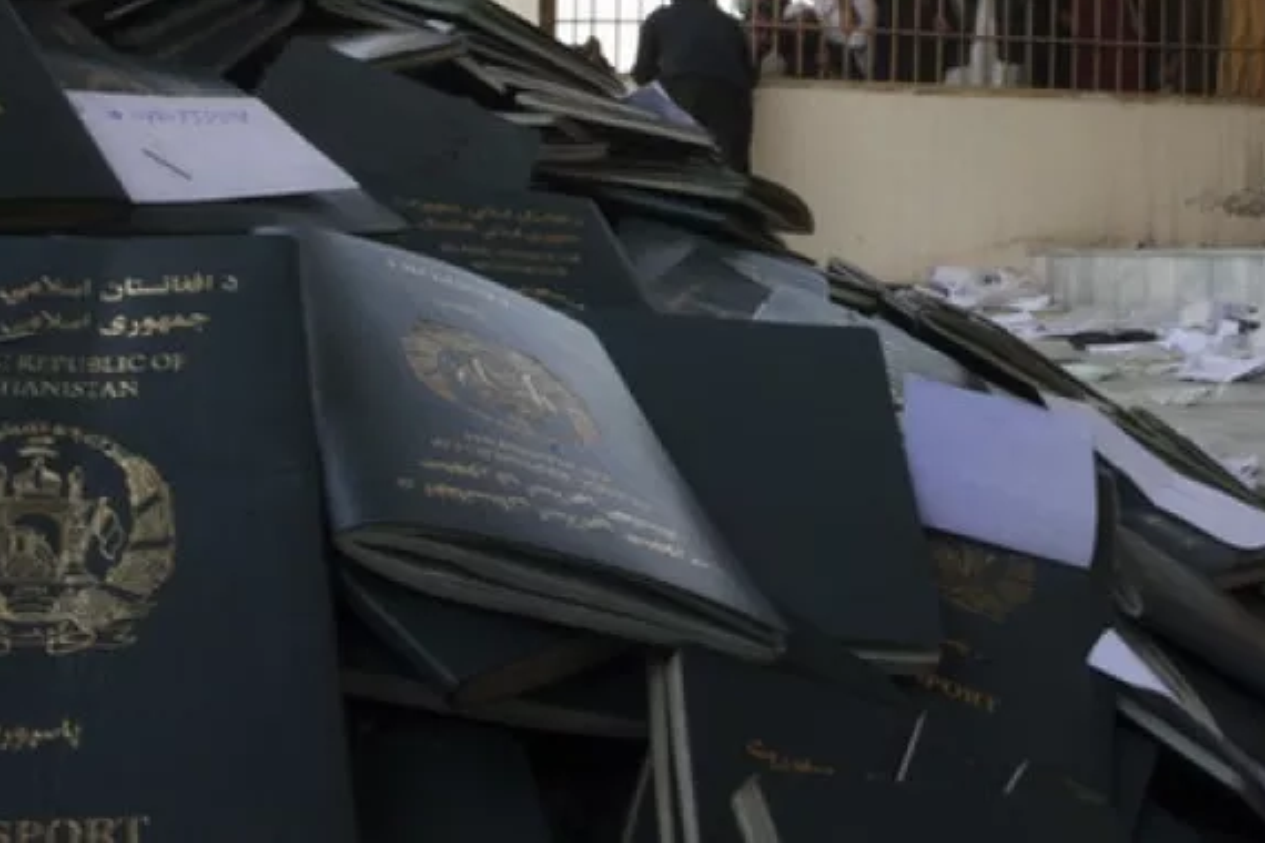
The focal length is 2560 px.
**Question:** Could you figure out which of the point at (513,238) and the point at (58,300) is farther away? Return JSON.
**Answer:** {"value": "point at (513,238)"}

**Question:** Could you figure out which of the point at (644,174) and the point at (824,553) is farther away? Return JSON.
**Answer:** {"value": "point at (644,174)"}

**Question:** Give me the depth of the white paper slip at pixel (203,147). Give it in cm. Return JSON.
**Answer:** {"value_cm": 52.6}

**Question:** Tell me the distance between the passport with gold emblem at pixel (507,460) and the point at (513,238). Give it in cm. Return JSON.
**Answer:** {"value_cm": 9.4}

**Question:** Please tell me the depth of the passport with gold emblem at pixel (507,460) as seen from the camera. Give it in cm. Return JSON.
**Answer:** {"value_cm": 47.5}

